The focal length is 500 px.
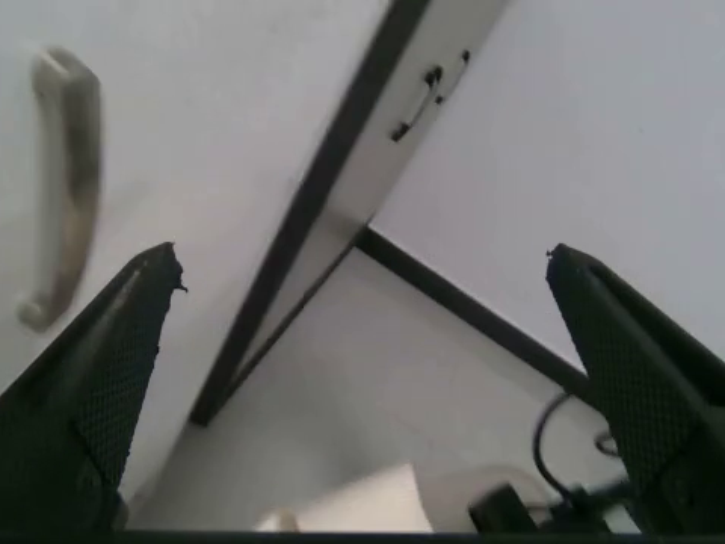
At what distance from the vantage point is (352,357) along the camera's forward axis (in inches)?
39.72

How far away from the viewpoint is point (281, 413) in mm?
939

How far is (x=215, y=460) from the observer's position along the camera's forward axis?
84.2 cm

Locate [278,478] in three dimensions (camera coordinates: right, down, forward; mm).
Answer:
(-153, 371, 864)

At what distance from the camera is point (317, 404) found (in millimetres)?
958

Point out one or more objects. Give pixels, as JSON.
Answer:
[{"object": "handles", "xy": [64, 180]}]

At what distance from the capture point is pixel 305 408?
37.50 inches

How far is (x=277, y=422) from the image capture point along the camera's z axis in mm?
933

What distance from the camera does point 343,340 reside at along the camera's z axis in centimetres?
102.4

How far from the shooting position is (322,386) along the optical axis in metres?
0.98

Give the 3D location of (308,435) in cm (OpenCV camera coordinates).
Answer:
(-10.5, 31.3, 92.5)
